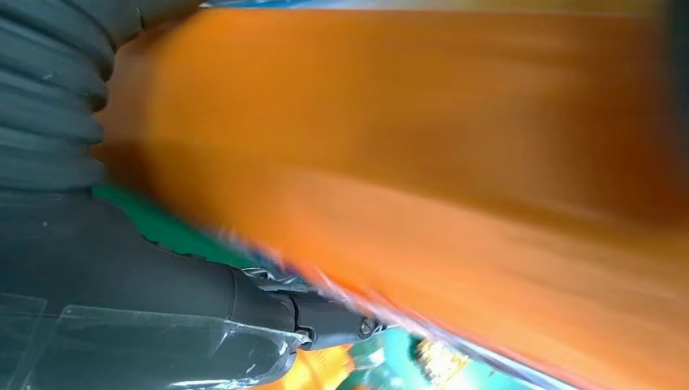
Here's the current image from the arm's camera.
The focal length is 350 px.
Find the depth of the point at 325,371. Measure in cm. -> 23.2
